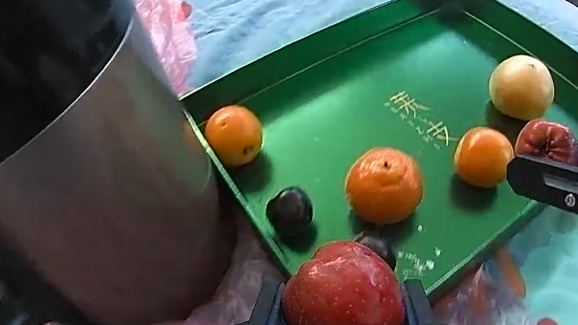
Query: Turn the image a quarter turn counterclockwise. Which of the red apple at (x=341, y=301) or the orange at (x=386, y=189) would then be further right?
Result: the red apple
Query: With one ping from a sonar on the camera, would it pick up the echo off the orange at (x=386, y=189) after the one off the red apple?
Result: yes
Query: Would rotating the camera to the right push the orange at (x=386, y=189) further from the centre of view?
Result: no
Query: When rendering a z-buffer whose values increase with distance from the camera, which has the larger value, the red apple or the orange at (x=386, y=189)?
Result: the orange
Query: Which way must the camera pan, right or left, for the orange at (x=386, y=189) to arrive at the middle of the frame?
Result: right
